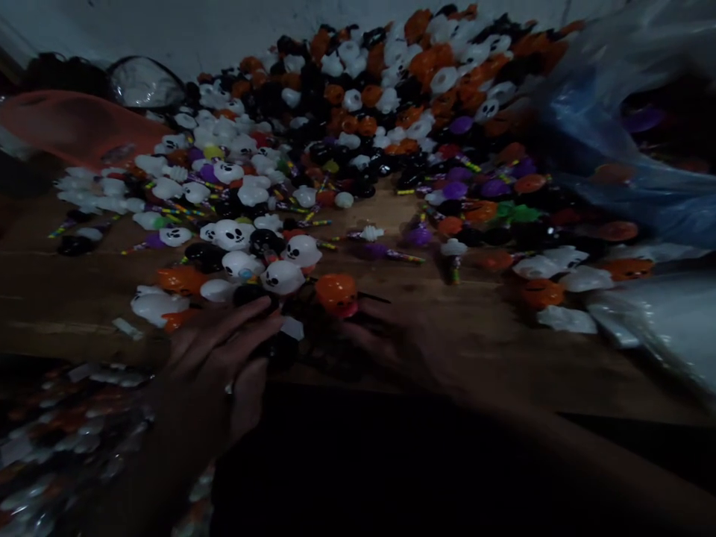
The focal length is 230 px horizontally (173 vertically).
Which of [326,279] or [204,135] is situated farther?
[204,135]

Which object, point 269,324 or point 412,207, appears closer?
point 269,324

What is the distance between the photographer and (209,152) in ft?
1.125

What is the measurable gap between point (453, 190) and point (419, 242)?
0.120 metres

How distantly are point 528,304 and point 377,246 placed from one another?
20.1cm

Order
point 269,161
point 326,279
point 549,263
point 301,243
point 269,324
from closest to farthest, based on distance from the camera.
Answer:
point 269,324 < point 326,279 < point 301,243 < point 549,263 < point 269,161

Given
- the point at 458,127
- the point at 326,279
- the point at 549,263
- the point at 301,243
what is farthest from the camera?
the point at 458,127

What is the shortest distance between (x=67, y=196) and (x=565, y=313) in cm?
79.5

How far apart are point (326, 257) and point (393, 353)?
196 millimetres

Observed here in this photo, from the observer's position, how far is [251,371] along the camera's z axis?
0.136m

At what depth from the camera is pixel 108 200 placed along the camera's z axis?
1.012ft

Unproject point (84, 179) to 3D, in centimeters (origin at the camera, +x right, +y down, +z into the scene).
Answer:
(-53.1, -23.3, 37.3)

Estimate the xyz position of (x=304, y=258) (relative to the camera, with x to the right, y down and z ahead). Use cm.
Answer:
(-5.2, -1.3, 22.0)

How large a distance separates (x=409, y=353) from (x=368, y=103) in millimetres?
558

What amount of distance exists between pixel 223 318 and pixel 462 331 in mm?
264

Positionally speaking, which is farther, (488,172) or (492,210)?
(488,172)

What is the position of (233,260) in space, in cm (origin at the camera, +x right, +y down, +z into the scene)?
(-11.7, -0.9, 20.5)

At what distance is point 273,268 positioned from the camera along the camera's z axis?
0.630 feet

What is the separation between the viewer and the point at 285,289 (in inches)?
8.00

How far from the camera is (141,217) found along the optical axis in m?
0.323

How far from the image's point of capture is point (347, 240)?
35.4cm

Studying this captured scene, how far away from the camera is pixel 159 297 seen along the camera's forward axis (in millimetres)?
180

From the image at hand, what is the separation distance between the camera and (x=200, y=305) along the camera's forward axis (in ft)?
0.684
